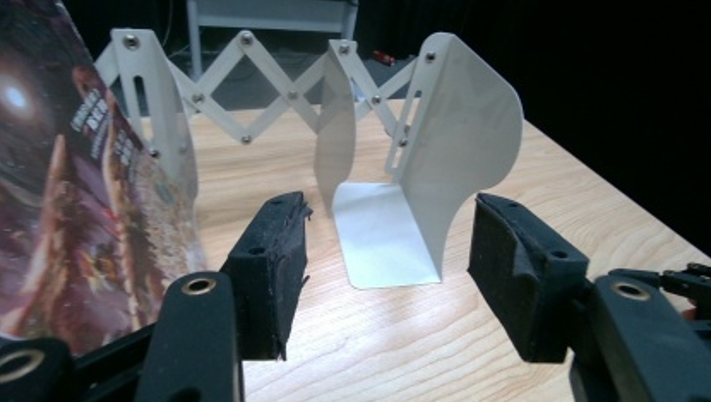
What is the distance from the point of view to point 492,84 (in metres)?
0.264

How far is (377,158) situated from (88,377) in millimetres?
408

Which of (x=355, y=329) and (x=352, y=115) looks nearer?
(x=352, y=115)

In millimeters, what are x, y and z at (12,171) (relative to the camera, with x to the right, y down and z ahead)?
(-146, -12, 156)

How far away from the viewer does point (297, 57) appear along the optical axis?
214.3 cm

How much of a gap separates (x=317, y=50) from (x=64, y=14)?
7.209 ft

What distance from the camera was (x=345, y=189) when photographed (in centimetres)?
40.0

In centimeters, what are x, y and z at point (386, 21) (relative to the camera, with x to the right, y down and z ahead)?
(19.3, -112.5, 230.8)

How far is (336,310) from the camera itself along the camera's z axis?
0.293 meters

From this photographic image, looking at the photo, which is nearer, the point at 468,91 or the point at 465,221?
the point at 468,91

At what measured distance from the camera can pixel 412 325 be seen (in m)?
0.297

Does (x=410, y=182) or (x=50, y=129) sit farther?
(x=410, y=182)

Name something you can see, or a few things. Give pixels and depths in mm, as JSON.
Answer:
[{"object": "cover", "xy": [67, 207], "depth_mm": 177}]

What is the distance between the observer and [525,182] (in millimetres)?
483

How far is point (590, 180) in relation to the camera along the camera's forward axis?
1.706 feet

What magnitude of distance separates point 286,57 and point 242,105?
2.135 feet

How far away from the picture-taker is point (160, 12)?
1576 millimetres

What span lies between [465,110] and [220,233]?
0.761 feet
